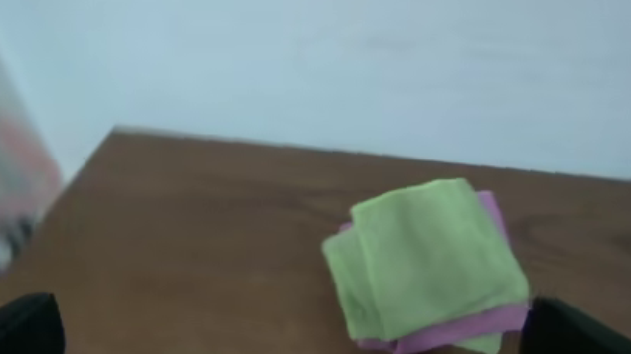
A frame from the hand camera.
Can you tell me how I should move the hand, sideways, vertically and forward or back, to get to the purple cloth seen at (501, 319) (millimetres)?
Right by 190 mm, then down by 262 mm, then forward by 256 mm.
